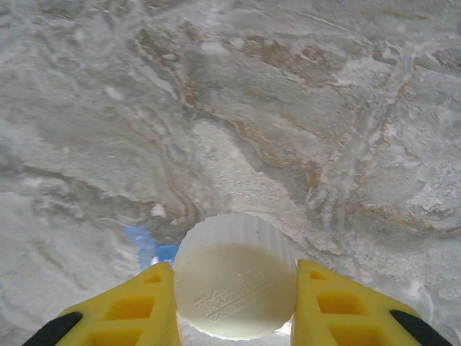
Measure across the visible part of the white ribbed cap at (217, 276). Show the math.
Actual span ≈ 3.6 cm
Endpoints: (174, 276), (296, 276)
Span in the image = 296 − 174 = 122 px
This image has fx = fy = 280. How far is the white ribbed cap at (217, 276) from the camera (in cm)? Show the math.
Depth = focal length × actual span / span in the image = 280 × 3.6 / 122 = 8.3 cm
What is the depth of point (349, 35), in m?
0.307
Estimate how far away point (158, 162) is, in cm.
37.2
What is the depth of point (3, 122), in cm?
45.7
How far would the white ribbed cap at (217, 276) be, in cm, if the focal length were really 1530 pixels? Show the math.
Depth = focal length × actual span / span in the image = 1530 × 3.6 / 122 = 45.1 cm
